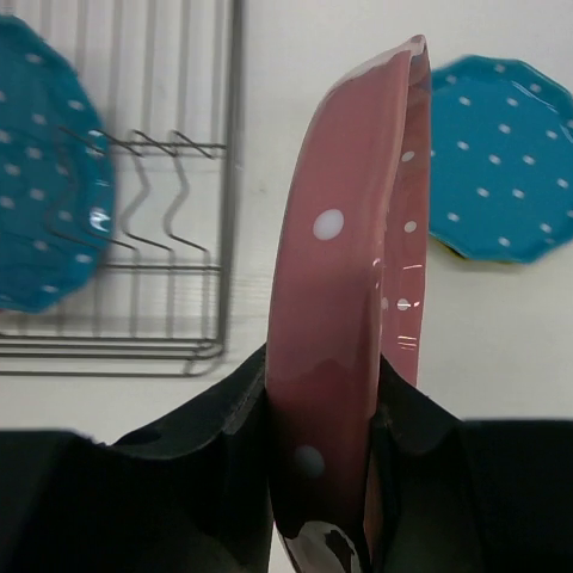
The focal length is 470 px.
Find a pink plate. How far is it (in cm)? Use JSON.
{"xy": [349, 281], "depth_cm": 9.3}
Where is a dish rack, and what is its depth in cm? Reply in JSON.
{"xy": [158, 62], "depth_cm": 44.2}
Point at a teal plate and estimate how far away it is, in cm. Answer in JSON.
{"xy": [516, 164], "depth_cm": 43.0}
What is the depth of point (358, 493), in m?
0.095
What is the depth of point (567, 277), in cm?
44.9
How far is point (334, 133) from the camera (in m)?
0.104
